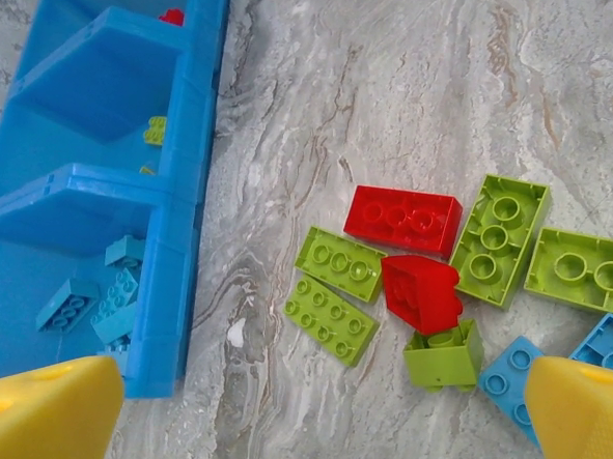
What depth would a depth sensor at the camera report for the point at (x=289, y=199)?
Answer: 0.320 metres, roughly.
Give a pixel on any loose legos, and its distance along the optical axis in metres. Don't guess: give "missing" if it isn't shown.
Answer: (x=420, y=290), 0.194 metres
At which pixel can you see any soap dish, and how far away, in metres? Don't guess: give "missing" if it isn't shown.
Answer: missing
